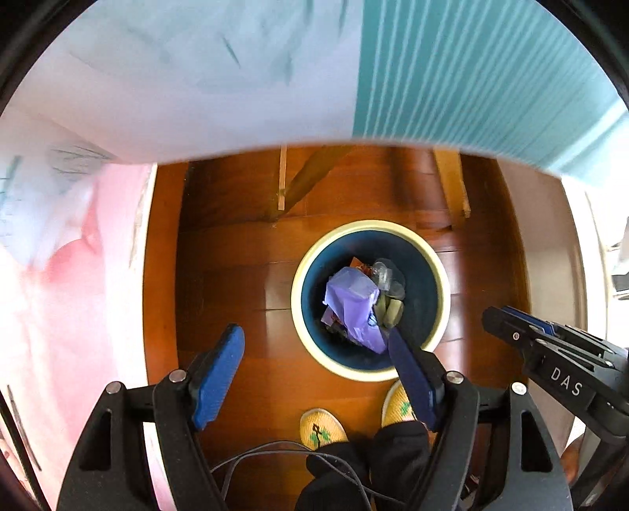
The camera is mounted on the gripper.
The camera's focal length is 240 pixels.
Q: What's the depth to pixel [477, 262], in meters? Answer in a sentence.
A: Along the camera's viewing axis, pixel [477, 262] is 0.581 meters out.
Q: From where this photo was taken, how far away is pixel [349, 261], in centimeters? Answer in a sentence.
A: Pixel [349, 261] lies at roughly 51.3 centimeters from the camera.
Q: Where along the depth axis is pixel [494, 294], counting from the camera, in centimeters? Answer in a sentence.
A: From where the picture was taken, pixel [494, 294] is about 56.1 centimeters away.
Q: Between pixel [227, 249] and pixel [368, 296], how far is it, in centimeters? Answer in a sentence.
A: Measured in 3D, the distance from pixel [368, 296] to pixel [227, 249] is 41.6 centimeters.
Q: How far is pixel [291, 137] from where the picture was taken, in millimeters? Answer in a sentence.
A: Measured from the camera, pixel [291, 137] is 83 millimeters away.
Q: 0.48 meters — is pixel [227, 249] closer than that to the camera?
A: no
